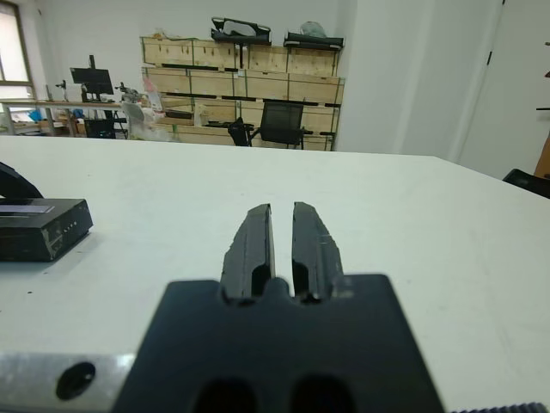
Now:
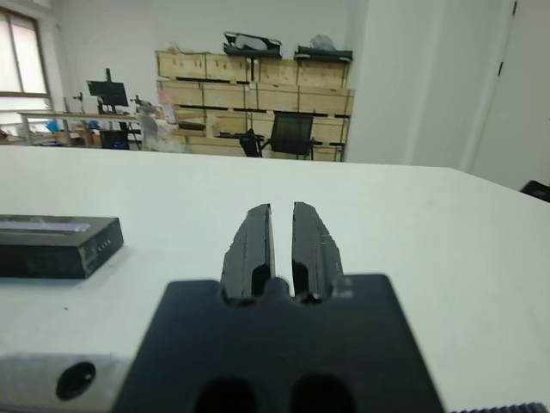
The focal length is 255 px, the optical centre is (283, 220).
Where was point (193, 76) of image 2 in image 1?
[180, 62]
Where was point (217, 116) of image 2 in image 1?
[205, 104]
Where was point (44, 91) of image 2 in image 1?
[26, 79]
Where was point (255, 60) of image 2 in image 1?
[244, 47]
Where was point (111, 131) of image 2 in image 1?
[96, 119]
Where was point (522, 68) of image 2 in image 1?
[511, 57]
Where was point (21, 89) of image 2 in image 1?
[2, 77]
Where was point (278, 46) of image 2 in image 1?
[267, 32]
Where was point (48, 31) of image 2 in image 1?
[29, 16]
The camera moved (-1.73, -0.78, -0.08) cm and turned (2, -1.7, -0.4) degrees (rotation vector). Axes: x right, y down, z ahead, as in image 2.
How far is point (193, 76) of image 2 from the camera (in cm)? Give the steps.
Same point in image 1: (180, 62)
Lens distortion: small
With the camera's turn undone = (180, 62) rotated by (-2, 1.7, 0.4) degrees = (192, 75)
Shift in x = 192 - 193 = -1 px, too small to triangulate
Depth ≈ 282.3 cm
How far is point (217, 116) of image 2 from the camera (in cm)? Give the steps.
Same point in image 1: (205, 104)
Lens distortion: small
With the camera's turn undone = (205, 104) rotated by (-2, 1.7, 0.4) degrees = (215, 115)
Shift in x = 215 - 217 = -2 px, too small to triangulate
Depth ≈ 292.7 cm
